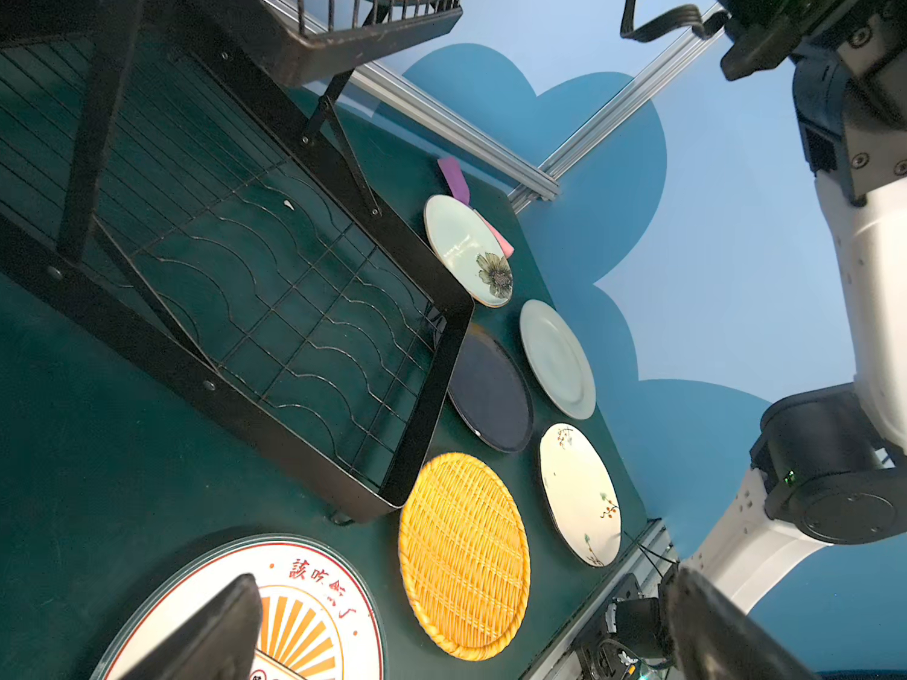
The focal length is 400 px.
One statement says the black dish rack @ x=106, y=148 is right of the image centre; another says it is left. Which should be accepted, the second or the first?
the second
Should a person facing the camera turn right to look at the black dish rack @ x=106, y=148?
yes
